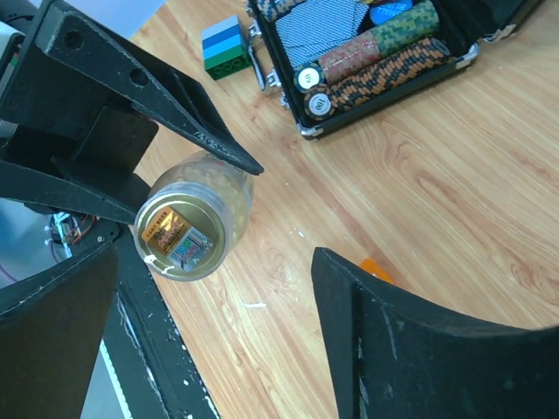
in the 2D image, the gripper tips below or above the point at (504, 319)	above
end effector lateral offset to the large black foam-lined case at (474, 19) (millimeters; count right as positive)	+268
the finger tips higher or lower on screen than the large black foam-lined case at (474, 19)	lower
